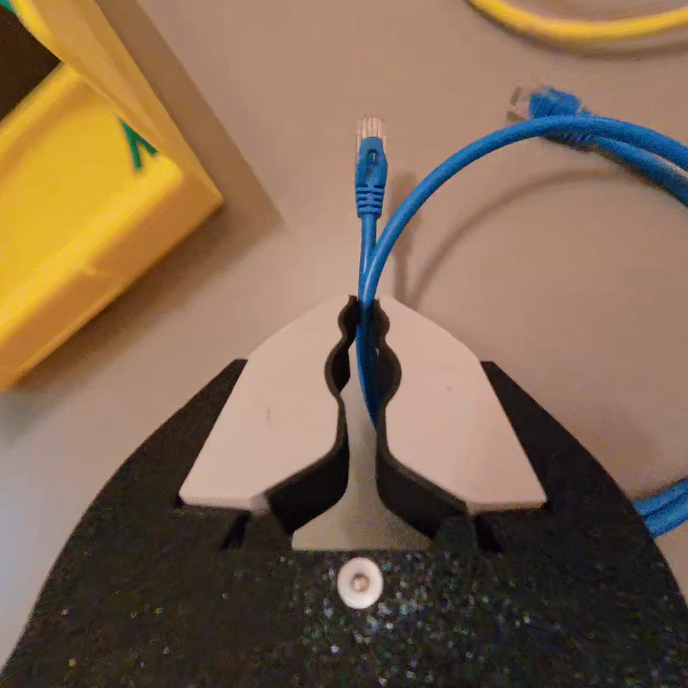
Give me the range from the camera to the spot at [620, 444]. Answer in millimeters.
146 mm
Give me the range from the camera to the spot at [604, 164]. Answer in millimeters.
150 mm
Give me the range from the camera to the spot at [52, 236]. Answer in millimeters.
231 mm
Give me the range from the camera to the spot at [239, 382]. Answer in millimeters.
89 mm
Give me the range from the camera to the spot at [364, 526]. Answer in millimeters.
174 mm
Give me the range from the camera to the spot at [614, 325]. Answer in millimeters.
148 mm
